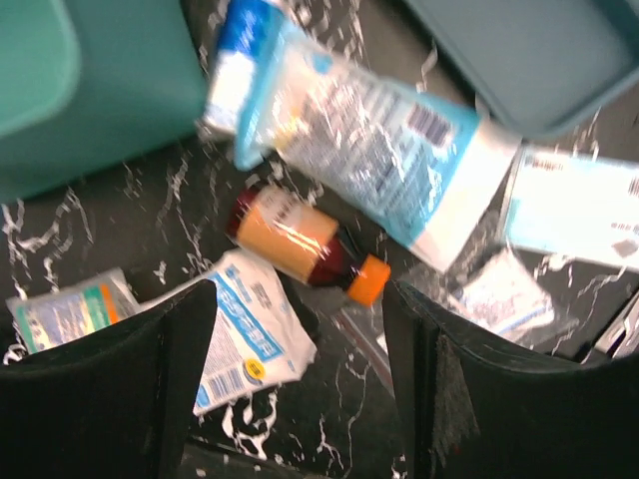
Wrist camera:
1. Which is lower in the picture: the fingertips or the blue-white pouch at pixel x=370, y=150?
the fingertips
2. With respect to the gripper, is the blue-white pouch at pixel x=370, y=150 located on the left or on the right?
right
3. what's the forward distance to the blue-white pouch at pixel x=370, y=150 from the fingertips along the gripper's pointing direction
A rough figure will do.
10 cm
